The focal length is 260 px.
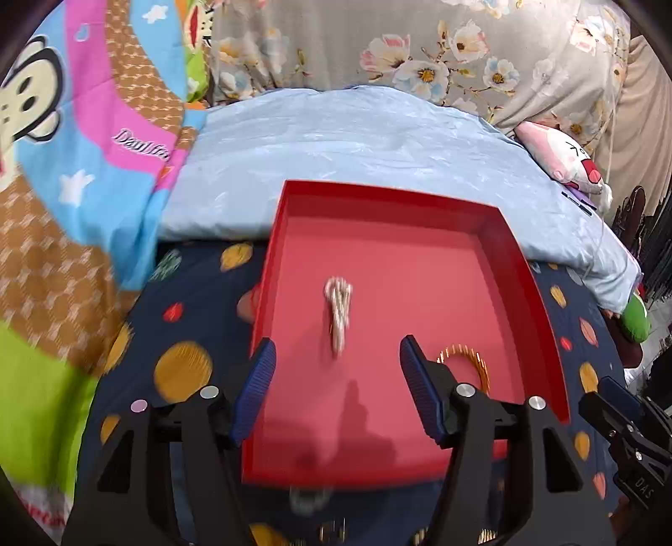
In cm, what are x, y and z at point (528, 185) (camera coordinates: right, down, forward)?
(49.3, -22.5, 50.0)

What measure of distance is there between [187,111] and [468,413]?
693 millimetres

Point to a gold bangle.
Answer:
(464,363)

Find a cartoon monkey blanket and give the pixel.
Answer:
[84,139]

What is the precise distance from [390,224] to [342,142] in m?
0.27

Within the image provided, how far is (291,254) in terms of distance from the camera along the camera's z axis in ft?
0.80

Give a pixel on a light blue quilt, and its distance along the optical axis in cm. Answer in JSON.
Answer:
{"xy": [357, 139], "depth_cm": 48.2}

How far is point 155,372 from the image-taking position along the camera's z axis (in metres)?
0.17

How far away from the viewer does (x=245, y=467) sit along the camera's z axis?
0.339 ft

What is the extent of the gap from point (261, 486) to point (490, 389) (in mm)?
200

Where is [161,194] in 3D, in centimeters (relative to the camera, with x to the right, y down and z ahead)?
(-23.0, -10.2, 27.1)

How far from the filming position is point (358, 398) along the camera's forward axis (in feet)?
0.57

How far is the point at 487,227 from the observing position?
27.0 centimetres

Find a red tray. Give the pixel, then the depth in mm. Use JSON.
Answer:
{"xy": [290, 234], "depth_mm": 256}

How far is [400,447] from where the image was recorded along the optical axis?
15.4 centimetres

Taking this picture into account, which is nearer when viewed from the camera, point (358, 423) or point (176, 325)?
point (358, 423)

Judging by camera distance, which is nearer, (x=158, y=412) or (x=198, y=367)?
(x=158, y=412)

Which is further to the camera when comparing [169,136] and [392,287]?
[169,136]

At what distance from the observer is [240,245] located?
28.5 centimetres

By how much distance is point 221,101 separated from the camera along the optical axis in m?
0.77

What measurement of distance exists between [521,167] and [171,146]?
923mm

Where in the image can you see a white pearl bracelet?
(337,311)
